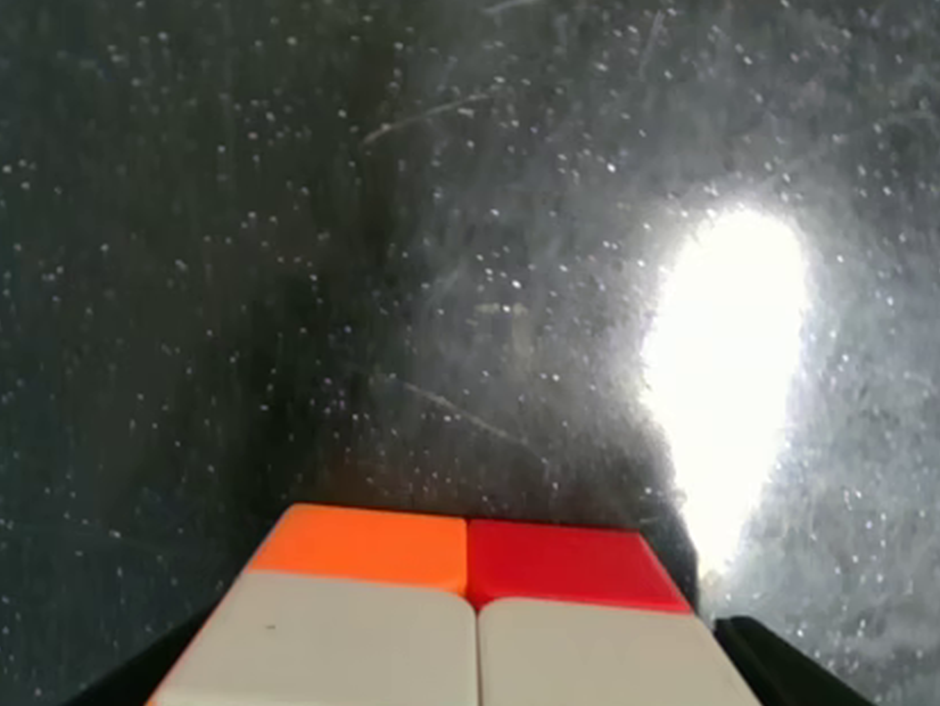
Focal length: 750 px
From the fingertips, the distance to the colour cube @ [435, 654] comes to 28 millimetres.
